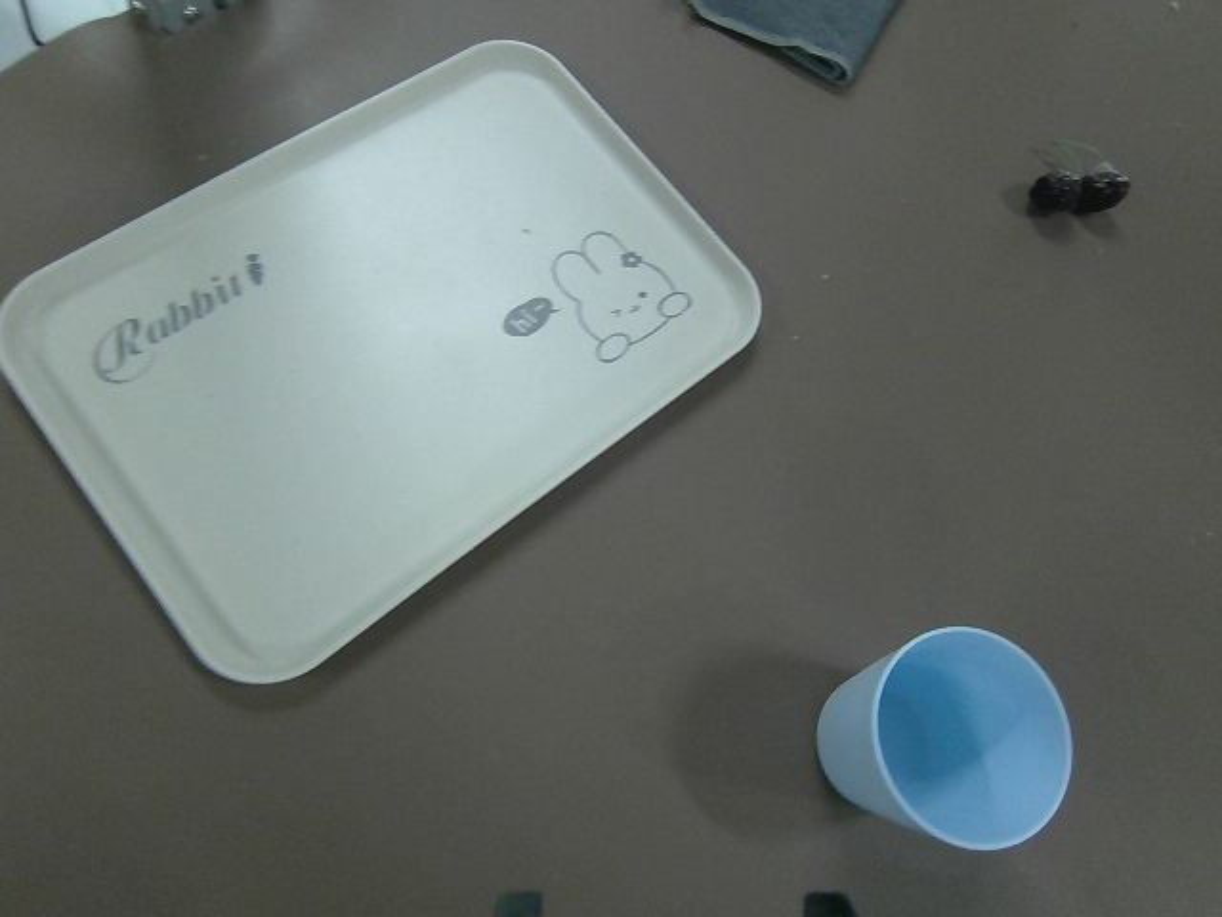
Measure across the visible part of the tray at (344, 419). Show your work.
Real size ≈ 31.4 cm
Edges: (103, 522), (624, 135)
Size in pixels = √((624 - 103)² + (522 - 135)²) = 649 px
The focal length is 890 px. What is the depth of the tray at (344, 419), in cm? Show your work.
Distance = focal length × real size / size in pixels = 890 × 31.4 / 649 = 43.1 cm
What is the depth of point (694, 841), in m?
0.37
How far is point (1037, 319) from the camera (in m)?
0.49
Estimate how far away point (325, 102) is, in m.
0.46
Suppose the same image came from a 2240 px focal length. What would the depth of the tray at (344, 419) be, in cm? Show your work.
Distance = focal length × real size / size in pixels = 2240 × 31.4 / 649 = 108.4 cm
